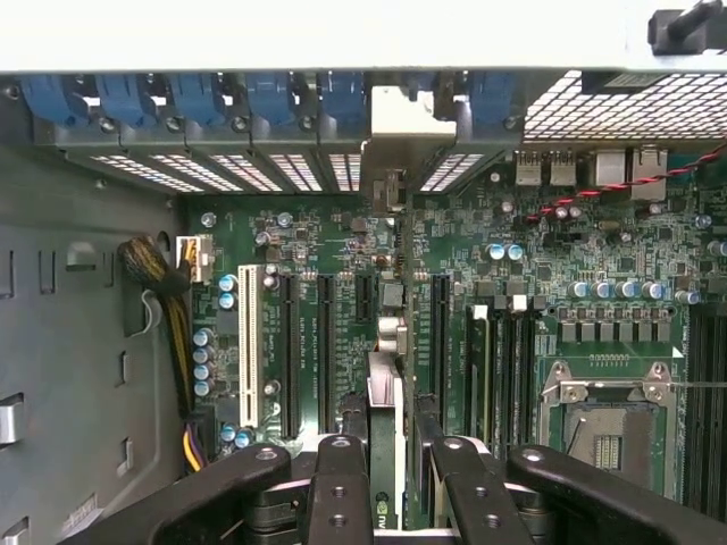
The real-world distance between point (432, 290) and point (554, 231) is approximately 7.5 centimetres.
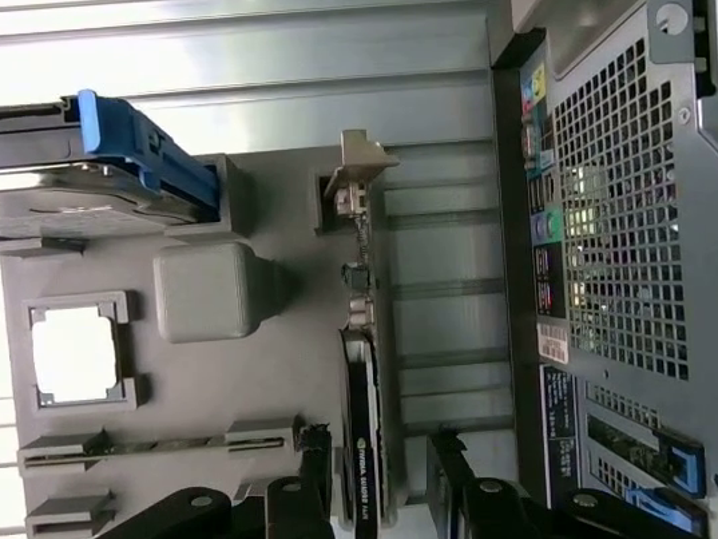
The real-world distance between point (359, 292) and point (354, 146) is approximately 7.4 centimetres.
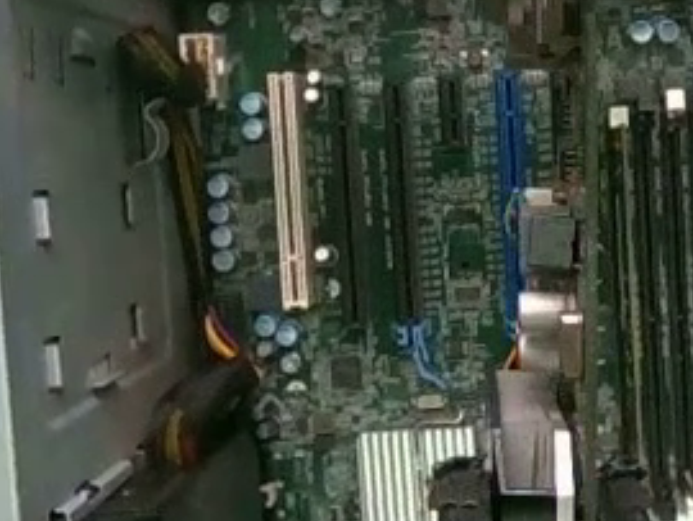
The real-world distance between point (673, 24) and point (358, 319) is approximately 15.8 centimetres.
